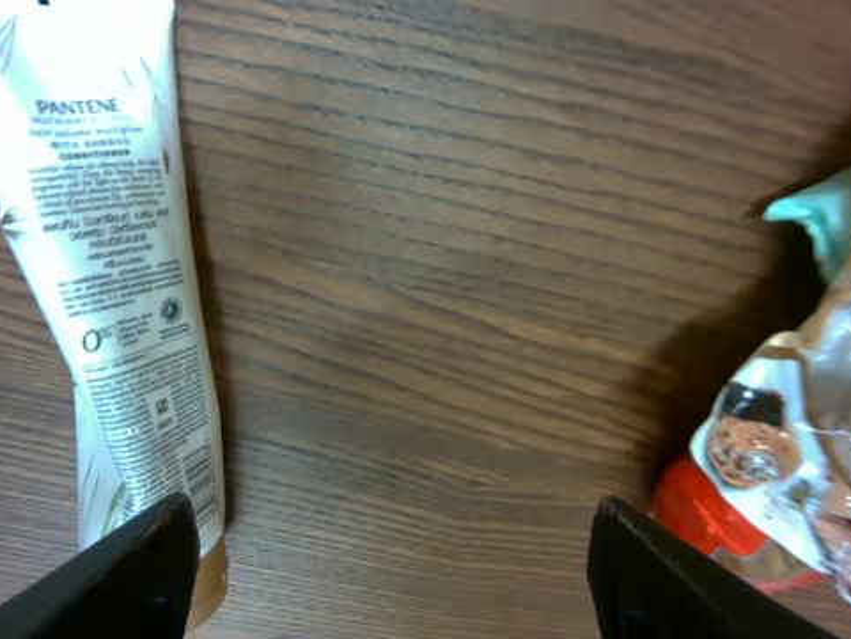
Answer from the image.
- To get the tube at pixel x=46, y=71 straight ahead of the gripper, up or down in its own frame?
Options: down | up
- up
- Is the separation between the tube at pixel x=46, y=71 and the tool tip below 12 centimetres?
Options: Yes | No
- No
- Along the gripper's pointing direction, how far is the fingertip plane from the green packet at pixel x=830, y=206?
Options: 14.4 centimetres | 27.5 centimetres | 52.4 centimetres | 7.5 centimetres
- 14.4 centimetres
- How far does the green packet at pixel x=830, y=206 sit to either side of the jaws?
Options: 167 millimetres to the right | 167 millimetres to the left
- 167 millimetres to the right
